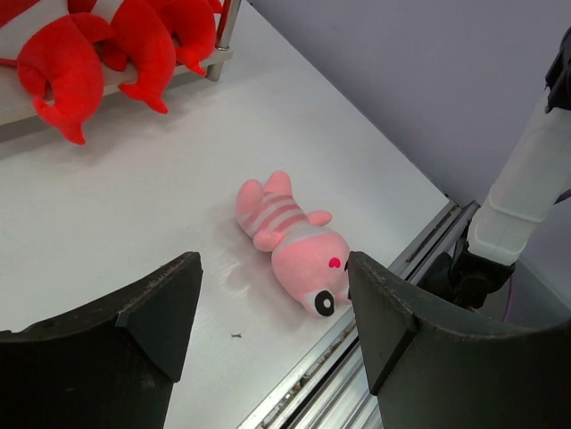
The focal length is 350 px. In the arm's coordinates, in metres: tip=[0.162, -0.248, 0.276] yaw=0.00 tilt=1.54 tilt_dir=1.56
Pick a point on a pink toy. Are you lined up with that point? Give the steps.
Pink toy: at (310, 254)
Where the gripper would land if it went straight down: (182, 385)
Error right in the image ≈ 0.107 m
Error up in the image ≈ 0.130 m
Image right, in the arm's axes = (cos(yaw), sin(yaw)) = (cos(0.00), sin(0.00)) = (1.000, 0.000)
Image up, in the arm's axes = (-sin(yaw), cos(yaw)) = (0.000, 1.000)
Move = error right × image right + error up × image up = 0.107 × (1.000, 0.000) + 0.130 × (0.000, 1.000) = (0.107, 0.130) m
Goal = tip + move = (0.162, -0.248) + (0.107, 0.130) = (0.269, -0.118) m
Length of the move = √(0.107² + 0.130²) = 0.168 m
Lined up (within 0.02 m)? 0.168 ≥ 0.02, so no
